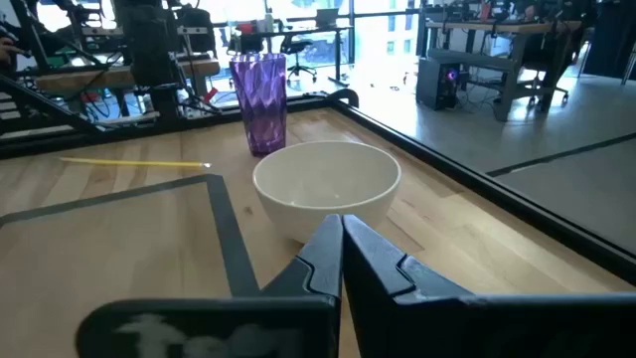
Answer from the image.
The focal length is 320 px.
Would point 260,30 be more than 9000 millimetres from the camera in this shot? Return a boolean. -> false
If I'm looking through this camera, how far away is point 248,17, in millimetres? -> roughly 4284 millimetres
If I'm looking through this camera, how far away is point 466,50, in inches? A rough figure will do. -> roughly 143 inches
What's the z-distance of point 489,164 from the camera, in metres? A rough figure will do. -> roughly 2.24 metres
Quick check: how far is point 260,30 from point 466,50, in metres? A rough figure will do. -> roughly 2.51 metres
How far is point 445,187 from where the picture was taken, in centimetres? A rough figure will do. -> roughly 43 centimetres
